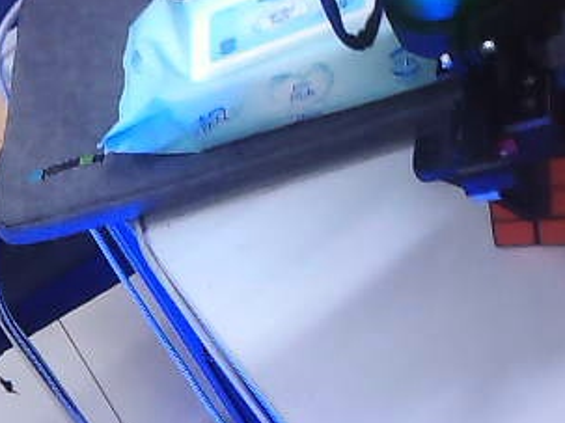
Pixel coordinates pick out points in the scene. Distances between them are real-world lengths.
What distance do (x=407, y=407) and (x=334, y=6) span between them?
0.221 meters

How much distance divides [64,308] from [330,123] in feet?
2.119

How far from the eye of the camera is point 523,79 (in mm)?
328

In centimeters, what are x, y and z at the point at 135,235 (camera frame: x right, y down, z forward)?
(-8.9, 1.5, 51.0)

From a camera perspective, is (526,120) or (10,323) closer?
(526,120)

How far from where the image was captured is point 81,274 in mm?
1017

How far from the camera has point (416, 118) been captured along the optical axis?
0.480 meters

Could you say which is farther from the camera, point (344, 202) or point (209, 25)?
point (209, 25)

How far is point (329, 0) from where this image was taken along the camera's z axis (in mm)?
470

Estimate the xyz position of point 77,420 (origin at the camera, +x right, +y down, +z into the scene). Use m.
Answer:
(-0.283, 0.288, 1.139)

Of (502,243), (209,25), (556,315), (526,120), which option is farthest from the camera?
(209,25)

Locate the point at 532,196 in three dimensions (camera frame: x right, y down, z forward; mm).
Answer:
(108, -6, 378)

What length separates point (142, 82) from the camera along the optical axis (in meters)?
0.498

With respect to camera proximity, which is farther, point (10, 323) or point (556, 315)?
point (10, 323)

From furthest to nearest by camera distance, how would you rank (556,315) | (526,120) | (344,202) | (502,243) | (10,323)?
(10,323) > (344,202) > (502,243) > (556,315) > (526,120)

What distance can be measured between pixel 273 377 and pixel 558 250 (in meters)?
0.145

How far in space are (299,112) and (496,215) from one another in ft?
0.443

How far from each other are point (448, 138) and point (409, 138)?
15.5 centimetres

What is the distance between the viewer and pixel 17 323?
98.3 cm

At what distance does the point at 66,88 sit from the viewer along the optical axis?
589 millimetres

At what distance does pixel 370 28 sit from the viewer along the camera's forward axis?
446mm

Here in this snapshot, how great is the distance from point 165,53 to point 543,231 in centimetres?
23.9

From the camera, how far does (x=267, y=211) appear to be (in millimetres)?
486
